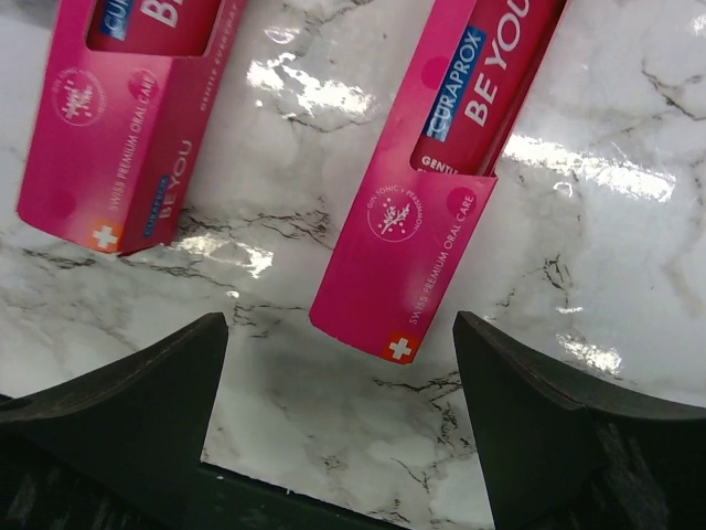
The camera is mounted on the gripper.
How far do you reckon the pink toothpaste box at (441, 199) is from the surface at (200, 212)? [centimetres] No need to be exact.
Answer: approx 9 cm
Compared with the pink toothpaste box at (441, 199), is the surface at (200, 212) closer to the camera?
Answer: no
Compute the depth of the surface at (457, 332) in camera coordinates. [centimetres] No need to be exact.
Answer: Close to 15 cm.
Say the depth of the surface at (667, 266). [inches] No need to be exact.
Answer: 6 in from the camera.
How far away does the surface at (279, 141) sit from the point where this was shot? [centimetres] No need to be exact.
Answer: Close to 16 cm.
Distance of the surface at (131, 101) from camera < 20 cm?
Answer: yes
